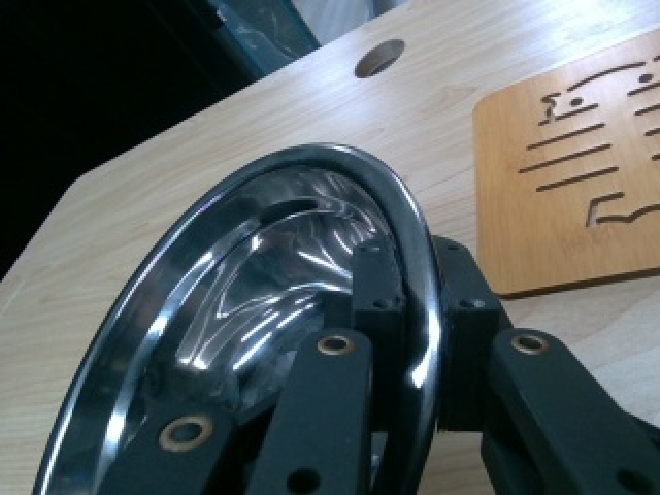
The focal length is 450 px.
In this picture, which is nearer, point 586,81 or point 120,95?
point 586,81

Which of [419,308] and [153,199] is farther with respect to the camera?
[153,199]

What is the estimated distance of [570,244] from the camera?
17.6cm

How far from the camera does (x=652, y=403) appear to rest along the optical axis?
0.132 m

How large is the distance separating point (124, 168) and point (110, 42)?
88.8 cm

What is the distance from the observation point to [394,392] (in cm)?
7.6

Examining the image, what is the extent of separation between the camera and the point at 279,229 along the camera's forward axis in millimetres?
174

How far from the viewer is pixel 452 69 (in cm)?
30.7

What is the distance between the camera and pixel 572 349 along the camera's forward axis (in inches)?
6.14

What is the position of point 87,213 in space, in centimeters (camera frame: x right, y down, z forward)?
(-30.5, -4.3, 59.5)

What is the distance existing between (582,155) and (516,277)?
0.070m

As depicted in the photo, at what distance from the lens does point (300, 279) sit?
0.169m

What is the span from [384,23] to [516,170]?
26.7 centimetres

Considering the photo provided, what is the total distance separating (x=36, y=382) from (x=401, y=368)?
0.418 meters

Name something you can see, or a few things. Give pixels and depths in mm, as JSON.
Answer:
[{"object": "trivet", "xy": [644, 155], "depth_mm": 179}]

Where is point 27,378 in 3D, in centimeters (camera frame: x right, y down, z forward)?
(-25.8, 11.3, 40.8)

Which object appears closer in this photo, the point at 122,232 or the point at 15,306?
the point at 122,232

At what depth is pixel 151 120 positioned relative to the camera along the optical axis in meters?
1.431
